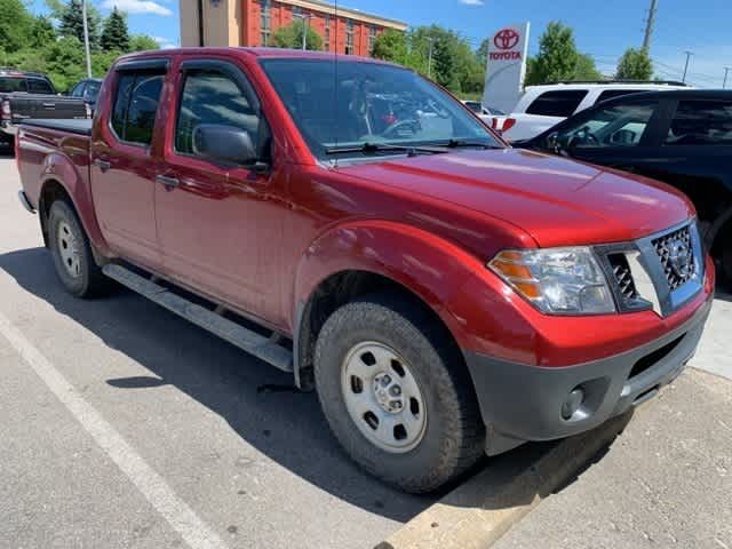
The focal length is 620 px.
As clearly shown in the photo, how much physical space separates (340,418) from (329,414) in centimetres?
7

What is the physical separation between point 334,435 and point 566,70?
64.5 m

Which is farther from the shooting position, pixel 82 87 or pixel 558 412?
pixel 82 87

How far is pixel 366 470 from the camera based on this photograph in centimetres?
282

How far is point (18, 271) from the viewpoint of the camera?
19.6 feet

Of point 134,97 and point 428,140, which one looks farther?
point 134,97

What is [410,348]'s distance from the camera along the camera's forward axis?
7.93ft

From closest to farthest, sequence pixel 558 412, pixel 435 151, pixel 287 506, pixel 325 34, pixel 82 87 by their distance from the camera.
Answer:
pixel 558 412 → pixel 287 506 → pixel 435 151 → pixel 82 87 → pixel 325 34

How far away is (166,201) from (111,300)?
6.12 feet

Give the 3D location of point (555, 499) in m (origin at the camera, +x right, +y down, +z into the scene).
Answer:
(0.82, 0.97, 2.69)

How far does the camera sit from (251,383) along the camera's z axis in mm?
3793

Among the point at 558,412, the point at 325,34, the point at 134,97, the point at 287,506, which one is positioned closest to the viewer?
the point at 558,412

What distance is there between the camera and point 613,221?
7.80 feet

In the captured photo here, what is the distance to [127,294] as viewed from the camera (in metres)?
5.37

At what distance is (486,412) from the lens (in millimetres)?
2285

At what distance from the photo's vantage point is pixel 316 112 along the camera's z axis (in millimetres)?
3170

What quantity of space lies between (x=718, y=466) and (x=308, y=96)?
2.71m

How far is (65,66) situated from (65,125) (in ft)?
186

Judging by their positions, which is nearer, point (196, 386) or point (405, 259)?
point (405, 259)

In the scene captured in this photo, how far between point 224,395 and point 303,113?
1681mm

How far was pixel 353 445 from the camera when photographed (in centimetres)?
284

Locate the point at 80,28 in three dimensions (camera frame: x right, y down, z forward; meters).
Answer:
(-31.95, -27.59, 69.62)

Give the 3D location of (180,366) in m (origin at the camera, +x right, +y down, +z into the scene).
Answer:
(-1.19, 0.59, 3.99)
